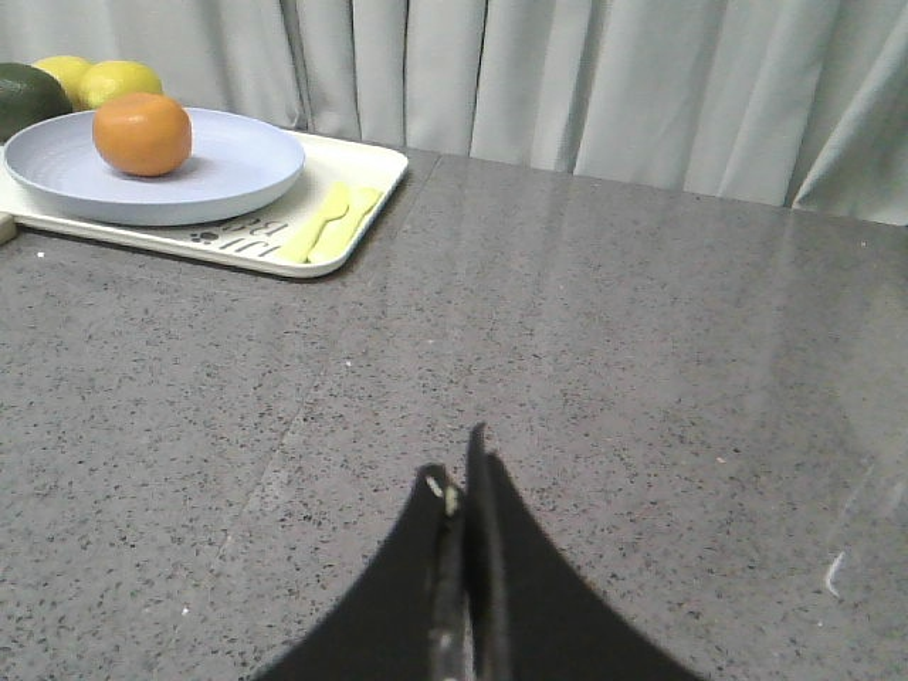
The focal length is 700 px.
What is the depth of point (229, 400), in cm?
37.0
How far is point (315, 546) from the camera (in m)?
0.299
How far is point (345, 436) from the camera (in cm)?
35.8
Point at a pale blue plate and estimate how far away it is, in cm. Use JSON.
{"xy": [244, 162], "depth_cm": 64.0}
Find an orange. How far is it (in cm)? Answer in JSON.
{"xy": [144, 128], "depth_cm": 54.5}
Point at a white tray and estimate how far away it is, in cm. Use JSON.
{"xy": [244, 241], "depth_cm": 51.8}
